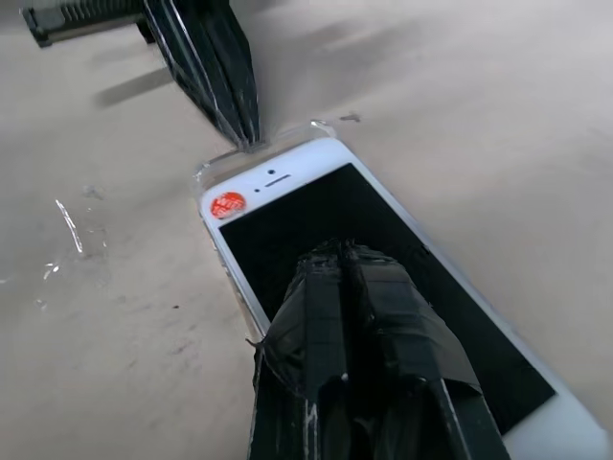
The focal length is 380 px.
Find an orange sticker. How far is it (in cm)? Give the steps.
Position in the image: (228, 203)
Endpoints: (211, 212), (242, 196)
Size in pixels = sqrt((242 - 211)^2 + (212 - 196)^2) = 35 px
Real size: about 1.3 cm
Distance = focal length * real size / size in pixels = 380 * 1.3 / 35 = 14.1 cm
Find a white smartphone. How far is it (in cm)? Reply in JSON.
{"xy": [313, 194], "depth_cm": 13.6}
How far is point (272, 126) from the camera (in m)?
0.16
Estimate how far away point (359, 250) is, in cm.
9.0
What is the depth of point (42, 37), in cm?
14.6
